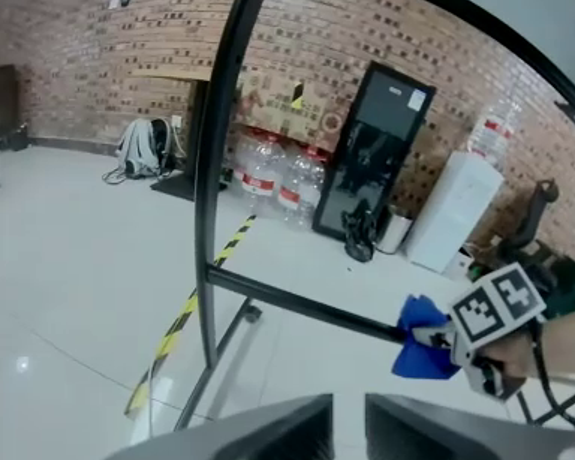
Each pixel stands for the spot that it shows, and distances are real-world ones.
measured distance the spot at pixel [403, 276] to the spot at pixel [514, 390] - 1141 mm
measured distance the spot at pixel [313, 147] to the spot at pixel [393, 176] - 456 mm
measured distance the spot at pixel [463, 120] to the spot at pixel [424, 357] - 1715 mm
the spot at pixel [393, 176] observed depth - 1177 mm
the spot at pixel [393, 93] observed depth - 1031 mm
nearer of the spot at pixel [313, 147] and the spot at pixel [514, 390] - The spot at pixel [514, 390]
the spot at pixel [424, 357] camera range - 264 mm
